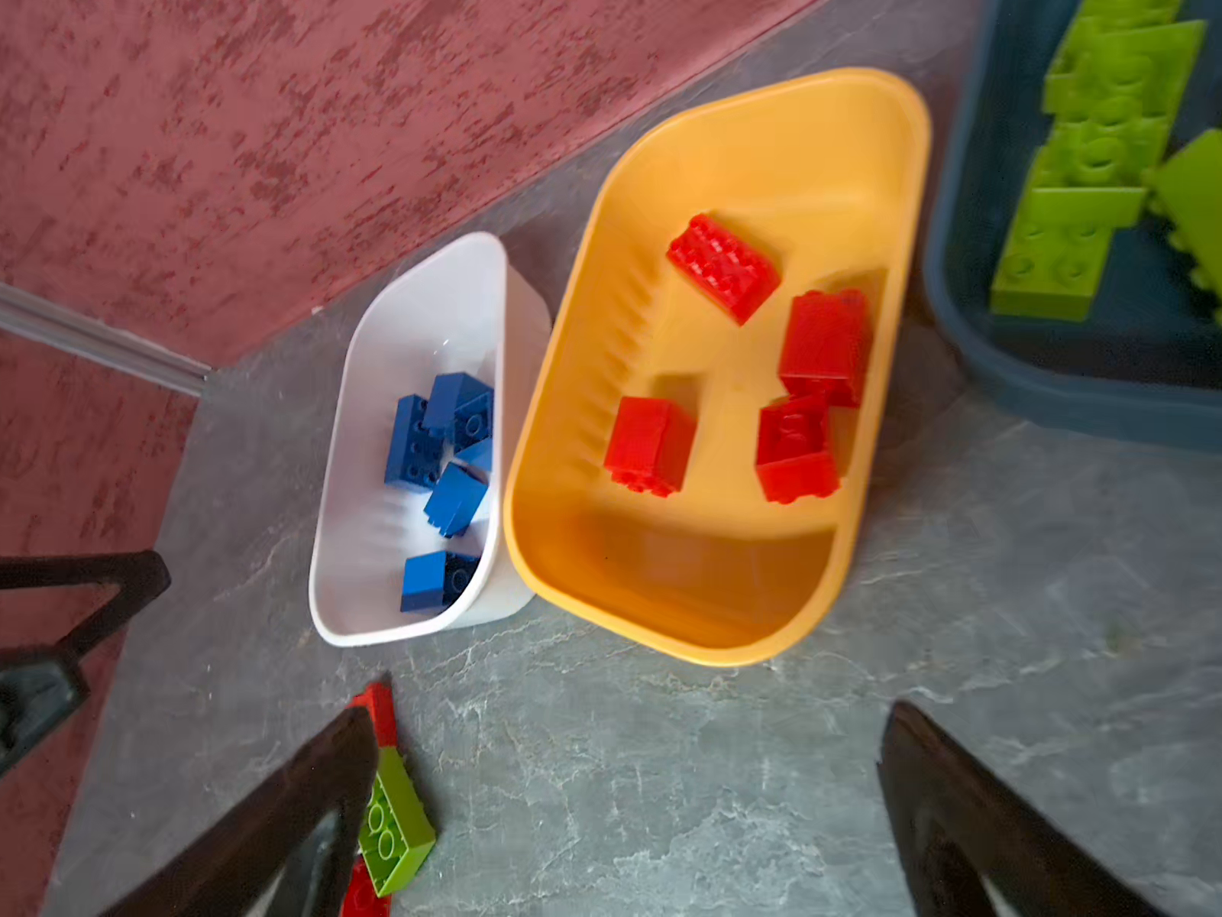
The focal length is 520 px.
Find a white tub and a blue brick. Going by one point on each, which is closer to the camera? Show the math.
White tub: at (457, 316), depth: about 41.5 cm
Blue brick: at (412, 466), depth: about 37.3 cm
Depths: 37.3 < 41.5
Answer: blue brick
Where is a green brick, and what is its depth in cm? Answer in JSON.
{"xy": [396, 835], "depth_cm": 29.0}
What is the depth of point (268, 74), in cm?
39.6
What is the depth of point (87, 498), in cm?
66.0
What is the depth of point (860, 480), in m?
0.172
